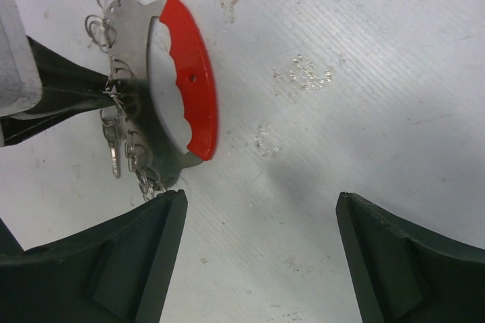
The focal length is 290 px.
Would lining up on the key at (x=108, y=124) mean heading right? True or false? false
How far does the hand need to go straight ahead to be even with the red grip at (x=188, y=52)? around 4.4 inches
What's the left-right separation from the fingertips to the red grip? 2.1 inches to the left
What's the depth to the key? around 9.8 inches
